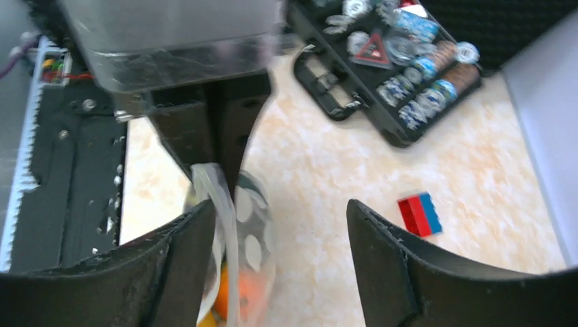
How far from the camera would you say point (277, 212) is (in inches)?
17.22

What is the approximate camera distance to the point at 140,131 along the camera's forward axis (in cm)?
43.8

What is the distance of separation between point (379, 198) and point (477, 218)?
0.178 meters

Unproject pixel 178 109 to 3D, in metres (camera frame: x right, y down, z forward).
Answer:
(-0.040, -0.020, 0.107)

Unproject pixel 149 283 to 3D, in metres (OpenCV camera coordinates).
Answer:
(-0.036, 0.031, 0.076)

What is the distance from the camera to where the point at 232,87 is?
114 millimetres

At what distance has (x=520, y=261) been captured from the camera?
0.484 metres

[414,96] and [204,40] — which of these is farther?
[414,96]

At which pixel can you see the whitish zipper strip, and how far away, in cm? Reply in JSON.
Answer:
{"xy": [221, 204], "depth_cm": 15.2}

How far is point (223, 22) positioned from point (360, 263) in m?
0.103

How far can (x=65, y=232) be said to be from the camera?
1.236 ft

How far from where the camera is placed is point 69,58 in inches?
17.54

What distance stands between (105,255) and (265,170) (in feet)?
1.227

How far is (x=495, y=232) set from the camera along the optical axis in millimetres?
492

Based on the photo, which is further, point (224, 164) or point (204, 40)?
point (224, 164)

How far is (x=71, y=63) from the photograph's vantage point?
1.453 ft

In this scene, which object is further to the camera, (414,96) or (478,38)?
(478,38)

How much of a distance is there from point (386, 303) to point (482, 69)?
570mm
